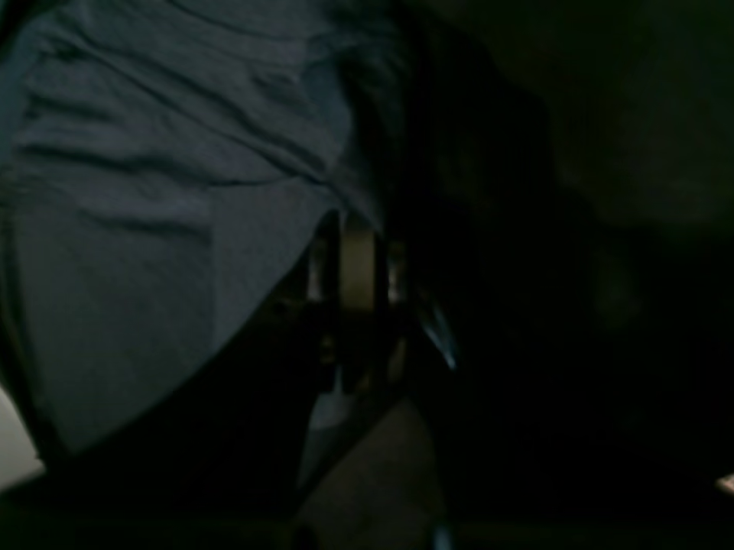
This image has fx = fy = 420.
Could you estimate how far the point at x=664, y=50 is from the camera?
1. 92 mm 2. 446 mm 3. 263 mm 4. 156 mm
1. 92 mm

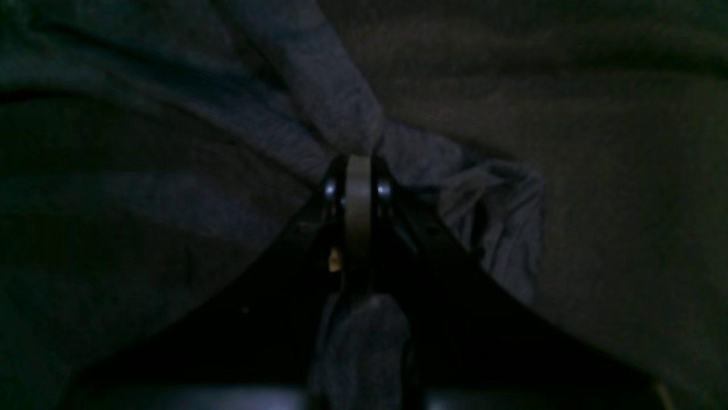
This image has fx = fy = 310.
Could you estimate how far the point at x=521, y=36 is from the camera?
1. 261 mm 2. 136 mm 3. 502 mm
2. 136 mm

